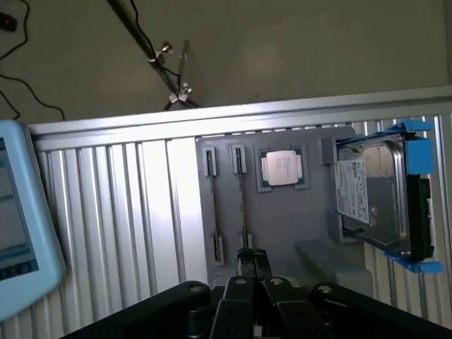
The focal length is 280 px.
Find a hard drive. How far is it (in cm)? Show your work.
Position in the image: (382, 204)
Opposite edges: (377, 135), (384, 250)
Apparent size = sqrt((384 - 377)**2 + (250 - 135)**2) = 115 px
Real size ~ 10.1 cm
Depth = focal length * real size / apparent size = 280 * 10.1 / 115 = 24.6 cm
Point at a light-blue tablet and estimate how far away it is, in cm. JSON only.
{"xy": [32, 263], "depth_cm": 32.4}
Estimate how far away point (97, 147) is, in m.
0.364
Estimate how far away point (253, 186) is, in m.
0.357
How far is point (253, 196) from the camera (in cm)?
35.7
